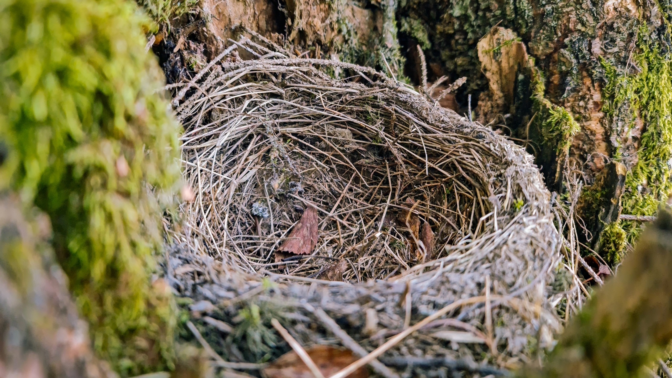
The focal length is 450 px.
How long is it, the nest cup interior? 0.104 m.
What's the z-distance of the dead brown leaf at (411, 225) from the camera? 0.134 m.
